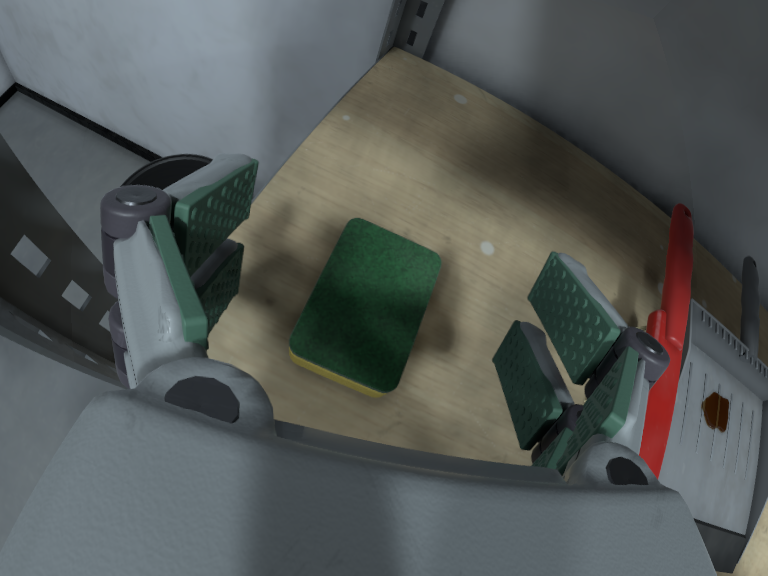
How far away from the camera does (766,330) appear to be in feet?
1.230

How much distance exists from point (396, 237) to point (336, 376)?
0.092 meters

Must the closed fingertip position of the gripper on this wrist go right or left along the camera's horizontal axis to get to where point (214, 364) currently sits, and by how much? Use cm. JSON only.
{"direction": "left", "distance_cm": 2.2}

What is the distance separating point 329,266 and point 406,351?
0.066 meters

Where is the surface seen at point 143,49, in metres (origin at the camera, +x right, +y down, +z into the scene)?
(-0.437, -0.434, 0.542)

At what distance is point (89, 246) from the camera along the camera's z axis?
763 millimetres

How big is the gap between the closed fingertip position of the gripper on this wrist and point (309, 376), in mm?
129

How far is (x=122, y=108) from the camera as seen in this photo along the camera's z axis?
2.415 ft

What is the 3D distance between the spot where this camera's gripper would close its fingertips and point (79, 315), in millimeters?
136

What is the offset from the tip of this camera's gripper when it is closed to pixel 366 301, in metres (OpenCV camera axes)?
(-0.012, 0.011, 0.098)

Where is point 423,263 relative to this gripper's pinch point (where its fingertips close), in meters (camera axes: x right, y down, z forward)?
(0.022, -0.012, 0.115)

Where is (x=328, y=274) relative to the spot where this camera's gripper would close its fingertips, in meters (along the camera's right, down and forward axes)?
(-0.034, -0.005, 0.098)

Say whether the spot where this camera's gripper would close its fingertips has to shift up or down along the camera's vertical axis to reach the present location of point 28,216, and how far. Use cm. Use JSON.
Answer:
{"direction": "up", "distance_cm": 2.0}

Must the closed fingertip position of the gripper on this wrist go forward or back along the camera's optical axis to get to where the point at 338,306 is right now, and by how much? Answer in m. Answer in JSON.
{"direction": "forward", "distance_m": 0.093}

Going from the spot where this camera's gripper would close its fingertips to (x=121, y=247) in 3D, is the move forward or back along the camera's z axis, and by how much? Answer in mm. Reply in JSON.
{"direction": "back", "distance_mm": 65}

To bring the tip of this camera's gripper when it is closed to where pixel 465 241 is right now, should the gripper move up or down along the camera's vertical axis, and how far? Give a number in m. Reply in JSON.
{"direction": "up", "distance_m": 0.032}

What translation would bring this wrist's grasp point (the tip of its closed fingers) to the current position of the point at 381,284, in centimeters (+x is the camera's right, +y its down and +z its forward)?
(-0.3, 0.1, 10.4)

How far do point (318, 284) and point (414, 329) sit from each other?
0.060 meters

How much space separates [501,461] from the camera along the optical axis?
0.240 m

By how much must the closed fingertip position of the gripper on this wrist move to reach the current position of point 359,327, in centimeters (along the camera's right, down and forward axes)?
(-1.6, 2.5, 9.1)
